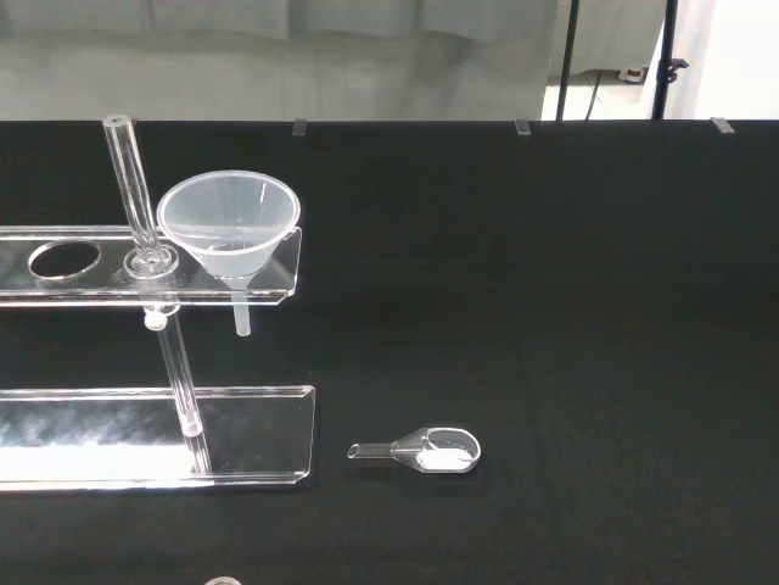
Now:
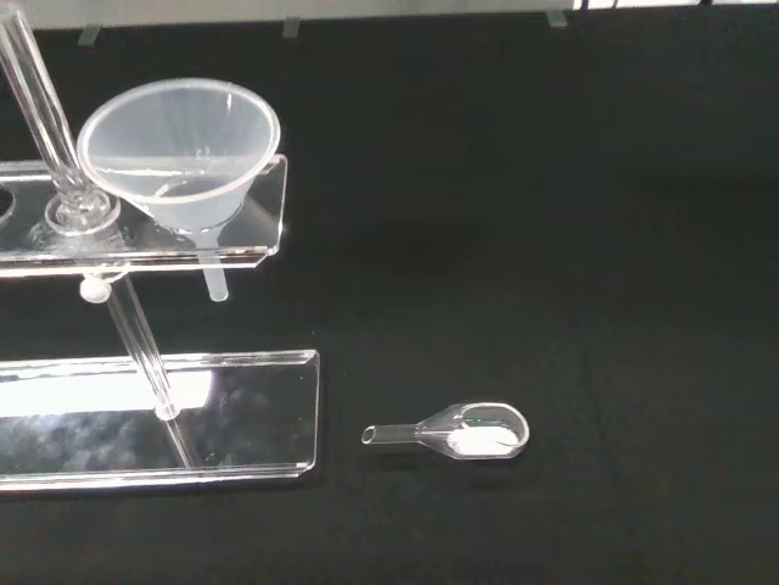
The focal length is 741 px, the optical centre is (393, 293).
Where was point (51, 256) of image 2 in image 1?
[129, 292]
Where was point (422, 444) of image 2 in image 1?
[396, 459]
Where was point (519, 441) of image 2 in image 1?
[472, 458]
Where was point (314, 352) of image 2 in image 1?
[311, 388]
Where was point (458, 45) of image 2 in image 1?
[439, 148]
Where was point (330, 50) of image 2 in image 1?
[332, 148]
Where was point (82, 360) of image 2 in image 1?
[121, 388]
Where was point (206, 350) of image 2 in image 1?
[223, 383]
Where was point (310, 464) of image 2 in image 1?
[306, 473]
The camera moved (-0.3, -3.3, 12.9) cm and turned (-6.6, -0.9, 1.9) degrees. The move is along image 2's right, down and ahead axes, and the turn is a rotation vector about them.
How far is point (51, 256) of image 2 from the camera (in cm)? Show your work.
Same point in image 1: (129, 292)
Lens distortion: small
Corrected for the turn = (129, 292) rotated by (6.6, 0.9, -1.9) degrees = (139, 215)
Shift in x = 139 − 51 = 88 px
Pixels from centre = 139 − 393 = -254 px
Depth = (focal length × move right − pixels from centre × move ahead) / shift = (741 × (-0.3) − (-254) × 12.9) / 88 = (-222.3 − (-3276.6)) / 88 = 3054.3 / 88 = 34.7 cm
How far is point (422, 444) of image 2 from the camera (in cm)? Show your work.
Same point in image 1: (396, 459)
Lens distortion: small
Corrected for the turn = (396, 459) rotated by (6.6, 0.9, -1.9) degrees = (411, 371)
Shift in y = 371 − 444 = -73 px
Pixels from centre = 371 − 293 = 78 px
Depth = (focal length × move down − pixels from centre × move ahead) / shift = (741 × (-3.3) − 78 × 12.9) / (-73) = (-2445.3 − 1006.2) / (-73) = -3451.5 / (-73) = 47.3 cm
